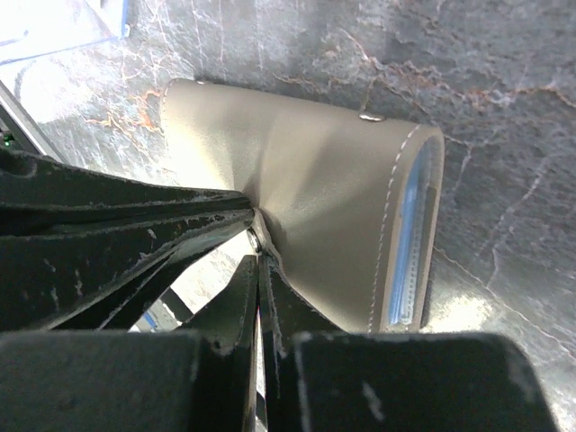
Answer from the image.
What depth does the camera see the point at <234, 29> at in millimetres? Tell me briefly. Somewhere near 127 mm.
I'm trying to figure out how much farther back the point at <296, 257> is than the point at <497, 186>. Any idea in millimetres? Tell me briefly. Around 39 mm deeper.
Depth to the point at <67, 64>, please. Use millimetres. Answer in a sentence. The depth is 241 mm.
which is nearer, the point at <151, 178> or the point at <55, 82>
Answer in a sentence. It's the point at <151, 178>.
